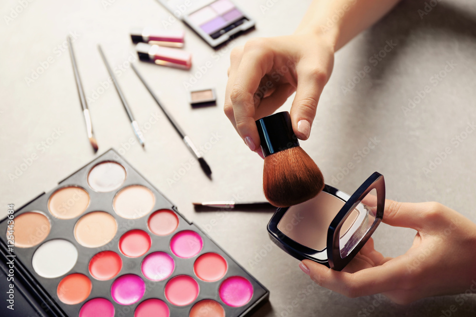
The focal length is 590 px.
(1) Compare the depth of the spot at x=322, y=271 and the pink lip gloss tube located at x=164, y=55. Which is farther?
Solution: pink lip gloss tube located at x=164, y=55
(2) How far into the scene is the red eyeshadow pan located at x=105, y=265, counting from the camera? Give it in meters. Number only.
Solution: 0.511
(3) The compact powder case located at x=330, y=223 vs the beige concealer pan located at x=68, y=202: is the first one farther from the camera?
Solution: No
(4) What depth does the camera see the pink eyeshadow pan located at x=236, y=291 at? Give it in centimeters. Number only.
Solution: 49.4
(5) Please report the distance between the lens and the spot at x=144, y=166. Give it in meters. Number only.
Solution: 0.571
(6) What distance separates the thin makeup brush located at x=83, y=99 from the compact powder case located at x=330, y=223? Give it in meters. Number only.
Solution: 0.299
